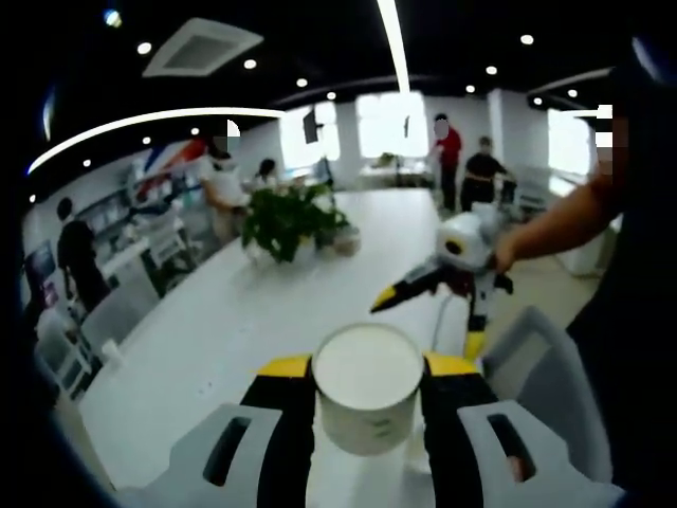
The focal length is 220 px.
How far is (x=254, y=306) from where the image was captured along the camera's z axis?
0.652m

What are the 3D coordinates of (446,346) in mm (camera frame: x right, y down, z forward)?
(189, 193, 453)

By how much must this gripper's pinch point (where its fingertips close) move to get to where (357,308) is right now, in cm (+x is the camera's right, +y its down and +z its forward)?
(-1.1, 8.2, 48.4)

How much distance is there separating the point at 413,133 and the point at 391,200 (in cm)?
400.3

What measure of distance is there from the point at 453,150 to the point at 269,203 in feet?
10.784

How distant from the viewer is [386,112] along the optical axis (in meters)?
4.478

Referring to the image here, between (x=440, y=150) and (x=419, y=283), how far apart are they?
11.390ft

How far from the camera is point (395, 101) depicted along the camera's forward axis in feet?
14.067

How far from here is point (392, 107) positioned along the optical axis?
172.43 inches

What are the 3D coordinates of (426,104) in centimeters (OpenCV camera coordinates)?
(148.8, -358.6, 413.7)

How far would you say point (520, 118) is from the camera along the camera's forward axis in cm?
299.6

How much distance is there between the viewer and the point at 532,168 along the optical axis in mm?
2243

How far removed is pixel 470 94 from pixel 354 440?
585.2 cm

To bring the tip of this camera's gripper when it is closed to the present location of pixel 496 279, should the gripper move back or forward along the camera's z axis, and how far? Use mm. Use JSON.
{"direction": "forward", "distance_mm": 150}

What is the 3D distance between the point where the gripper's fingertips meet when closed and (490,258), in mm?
229

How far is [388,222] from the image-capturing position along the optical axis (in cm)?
119.1

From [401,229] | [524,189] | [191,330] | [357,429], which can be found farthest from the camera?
[524,189]

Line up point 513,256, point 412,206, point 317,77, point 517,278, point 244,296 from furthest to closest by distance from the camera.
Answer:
point 317,77 → point 517,278 → point 412,206 → point 244,296 → point 513,256

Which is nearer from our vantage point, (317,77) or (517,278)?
(517,278)

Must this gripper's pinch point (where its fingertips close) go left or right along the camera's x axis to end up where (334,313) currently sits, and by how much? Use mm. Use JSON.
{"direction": "left", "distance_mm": 71}

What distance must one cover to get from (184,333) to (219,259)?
572mm

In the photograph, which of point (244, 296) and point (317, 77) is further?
point (317, 77)

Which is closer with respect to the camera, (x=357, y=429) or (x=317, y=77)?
(x=357, y=429)

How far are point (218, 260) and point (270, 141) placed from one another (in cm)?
559.9

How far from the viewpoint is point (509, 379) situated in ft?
1.097

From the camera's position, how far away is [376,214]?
1350 mm

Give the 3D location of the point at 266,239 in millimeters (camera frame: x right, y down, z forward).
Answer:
(-346, -74, 759)
